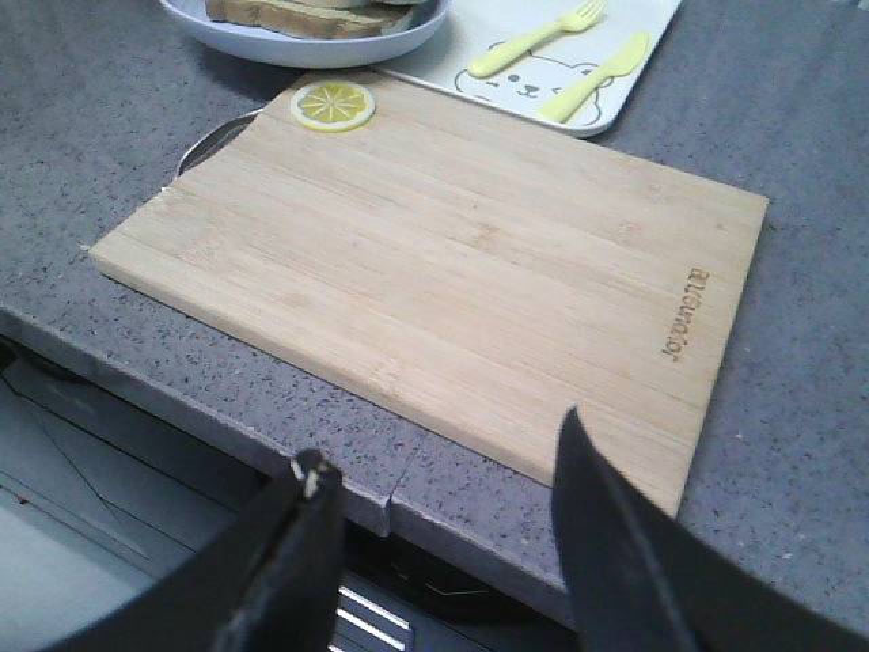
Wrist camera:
What left-right and up-down translation of the end effector aligns it with the plate located at x=254, y=44, leaving depth alone? Reply in plain English.
Answer: 12.5 centimetres left and 8.0 centimetres up.
What's the distance to the plate located at x=254, y=44 from the camera position? Reply in plain English.
Answer: Looks like 45.7 centimetres.
